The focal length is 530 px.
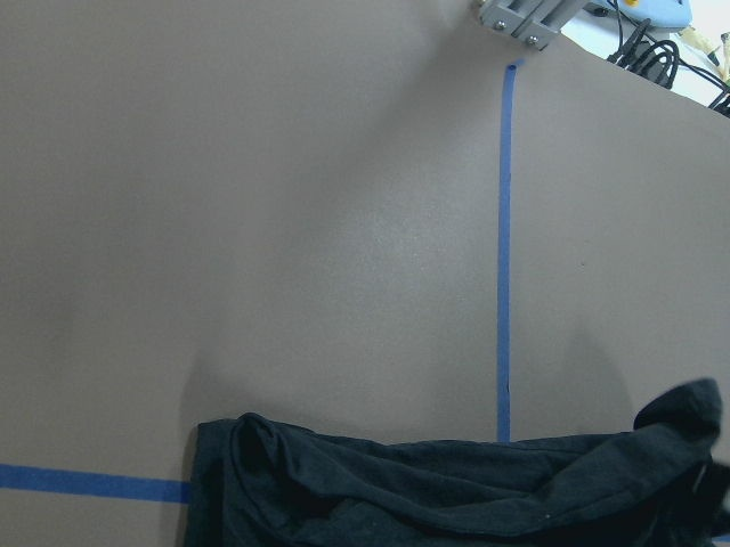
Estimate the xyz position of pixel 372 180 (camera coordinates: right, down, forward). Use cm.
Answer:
(0.5, -6.5, 35.7)

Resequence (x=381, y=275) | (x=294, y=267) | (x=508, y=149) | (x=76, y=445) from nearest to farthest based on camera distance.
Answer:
1. (x=76, y=445)
2. (x=294, y=267)
3. (x=381, y=275)
4. (x=508, y=149)

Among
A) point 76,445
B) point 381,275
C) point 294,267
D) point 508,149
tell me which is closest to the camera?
point 76,445

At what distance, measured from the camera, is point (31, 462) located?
243mm

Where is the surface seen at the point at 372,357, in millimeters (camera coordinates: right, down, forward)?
(4, 49, 322)

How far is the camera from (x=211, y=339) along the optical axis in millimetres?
289

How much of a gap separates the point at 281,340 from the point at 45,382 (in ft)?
0.385

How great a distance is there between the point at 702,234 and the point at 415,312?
30.9 cm

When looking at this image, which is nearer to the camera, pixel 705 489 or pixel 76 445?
pixel 76 445

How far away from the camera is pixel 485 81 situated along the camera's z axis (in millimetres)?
424

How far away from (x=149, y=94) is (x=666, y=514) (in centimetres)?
42.6

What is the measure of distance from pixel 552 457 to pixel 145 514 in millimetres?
244

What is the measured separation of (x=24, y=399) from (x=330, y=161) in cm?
21.6

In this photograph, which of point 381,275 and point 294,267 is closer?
point 294,267

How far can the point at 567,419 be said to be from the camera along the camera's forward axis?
14.34 inches

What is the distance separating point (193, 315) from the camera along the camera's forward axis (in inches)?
11.36

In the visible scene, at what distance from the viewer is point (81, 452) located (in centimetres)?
25.1

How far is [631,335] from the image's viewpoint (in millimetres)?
409

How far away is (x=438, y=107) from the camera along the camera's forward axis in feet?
1.305

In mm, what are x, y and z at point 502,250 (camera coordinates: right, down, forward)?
(99, -19, 383)

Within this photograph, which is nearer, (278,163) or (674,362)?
(278,163)

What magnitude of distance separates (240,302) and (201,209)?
0.194 ft

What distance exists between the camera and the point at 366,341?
1.060ft
